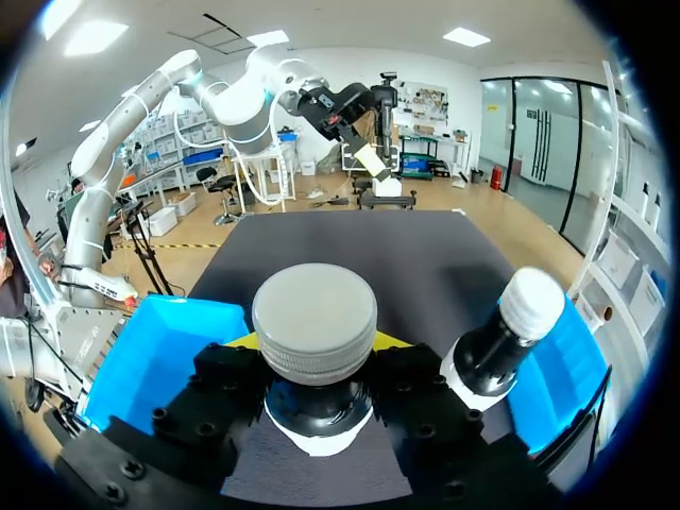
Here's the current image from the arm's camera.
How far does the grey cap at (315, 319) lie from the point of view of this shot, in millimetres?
Roughly 70mm from the viewpoint.

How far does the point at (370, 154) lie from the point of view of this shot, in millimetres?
Roughly 273mm from the viewpoint.

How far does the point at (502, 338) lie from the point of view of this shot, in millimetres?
Roughly 89mm from the viewpoint.

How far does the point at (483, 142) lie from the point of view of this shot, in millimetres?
Roughly 3502mm from the viewpoint.

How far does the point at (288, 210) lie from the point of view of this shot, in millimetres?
Roughly 2575mm from the viewpoint.

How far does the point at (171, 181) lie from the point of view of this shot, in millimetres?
Roughly 3607mm from the viewpoint.

